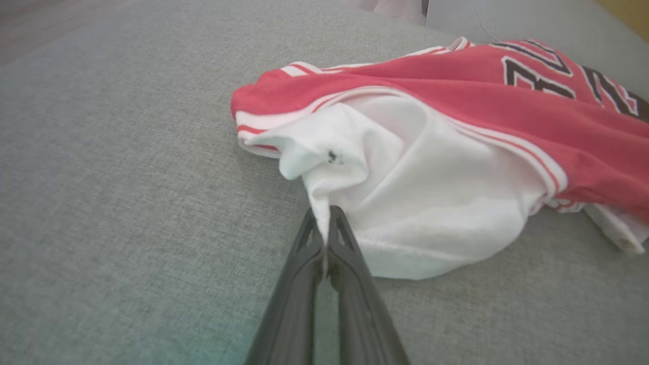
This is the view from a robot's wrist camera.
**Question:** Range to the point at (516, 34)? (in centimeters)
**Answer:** 42.4

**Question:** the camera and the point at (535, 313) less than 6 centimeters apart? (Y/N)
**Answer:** N.

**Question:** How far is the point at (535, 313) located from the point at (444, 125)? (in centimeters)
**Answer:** 9.2

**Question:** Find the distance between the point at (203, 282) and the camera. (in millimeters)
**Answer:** 97

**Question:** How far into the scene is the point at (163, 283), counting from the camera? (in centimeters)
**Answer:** 9.5

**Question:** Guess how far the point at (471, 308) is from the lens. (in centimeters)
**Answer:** 10.3

